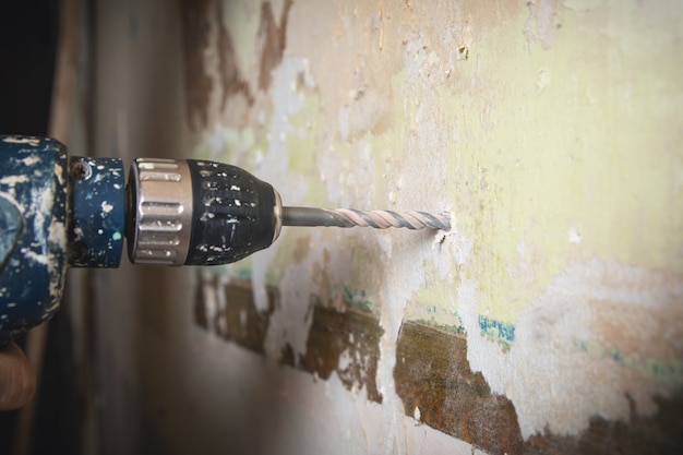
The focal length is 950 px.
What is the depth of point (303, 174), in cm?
53.3
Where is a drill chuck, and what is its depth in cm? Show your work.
Pixel: (198, 213)
Edge pixels: (127, 210), (280, 216)
Size in pixels = sqrt((280 - 127)**2 + (216 - 210)**2) = 153 px
True size ~ 6.2 cm
Depth = focal length * true size / size in pixels = 950 * 6.2 / 153 = 38.5 cm
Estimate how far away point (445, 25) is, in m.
0.408
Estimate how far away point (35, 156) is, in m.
0.373
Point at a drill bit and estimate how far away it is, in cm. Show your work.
Pixel: (363, 218)
Edge pixels: (283, 216), (448, 220)
Size in pixels = sqrt((448 - 283)**2 + (220 - 216)**2) = 165 px
True size ~ 7.0 cm
Depth = focal length * true size / size in pixels = 950 * 7.0 / 165 = 40.3 cm
